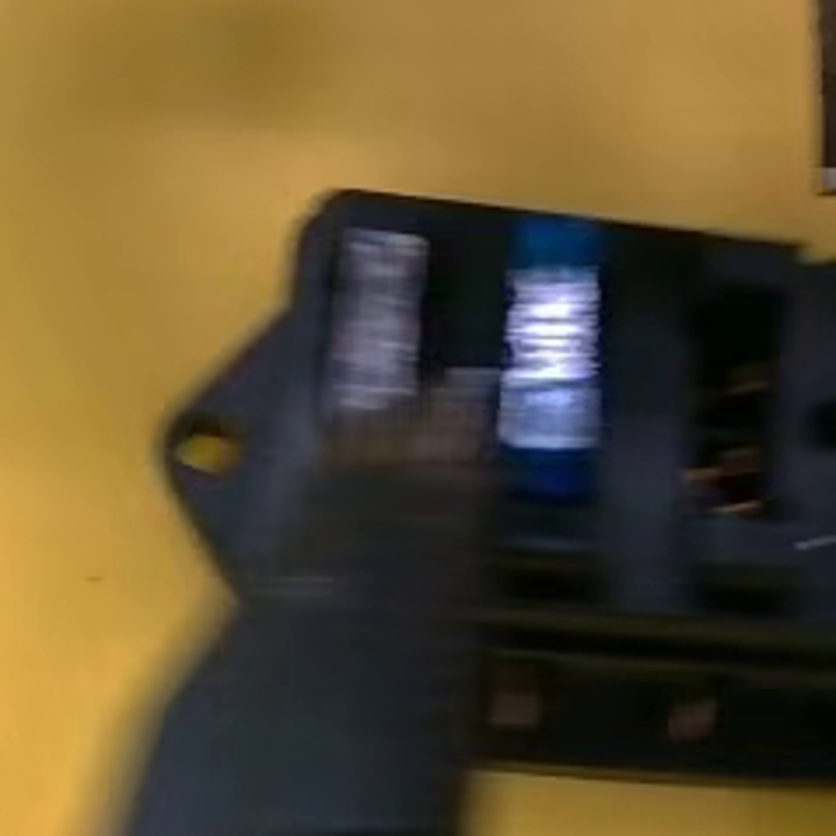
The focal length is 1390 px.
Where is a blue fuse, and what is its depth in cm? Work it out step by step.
Pixel: (550, 365)
Endpoints: (549, 218), (549, 498)
Size in the image = 498 − 218 = 280 px
Physical size ≈ 2.4 cm
Distance from the camera = focal length × physical size / size in the image = 1390 × 2.4 / 280 = 11.9 cm
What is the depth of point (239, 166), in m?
0.146
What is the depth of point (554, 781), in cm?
12.6
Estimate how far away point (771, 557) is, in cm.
10.8
